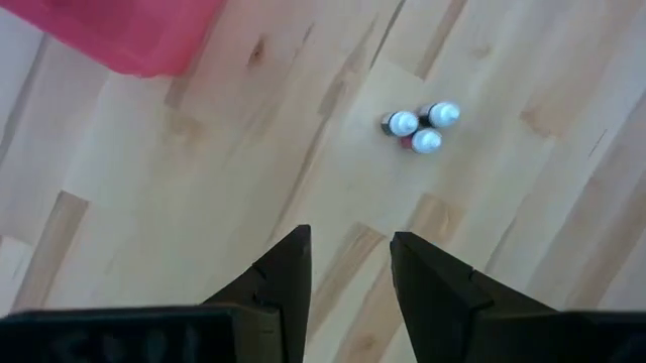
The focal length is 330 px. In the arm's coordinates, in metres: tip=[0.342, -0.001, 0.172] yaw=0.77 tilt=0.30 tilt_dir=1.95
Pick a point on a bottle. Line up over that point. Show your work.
Bottle: pixel (400, 122)
Going straight down, the gripper lands at: (316, 193)
Gap right in the image ~ 0.056 m
Gap up in the image ~ 0.053 m
Image right, in the arm's axes = (cos(yaw), sin(yaw)) = (cos(0.77), sin(0.77)) = (0.718, 0.696)
Image up, in the arm's axes = (-sin(yaw), cos(yaw)) = (-0.696, 0.718)
Move = gap right * image right + gap up * image up = 0.056 * (0.718, 0.696) + 0.053 * (-0.696, 0.718) = (0.003, 0.077) m
New position = tip + move = (0.342, -0.001) + (0.003, 0.077) = (0.345, 0.076) m
Distance to move = sqrt(0.003**2 + 0.077**2) = 0.077 m
Lined up before moving (within 0.02 m)? 0.077 >= 0.02, so no
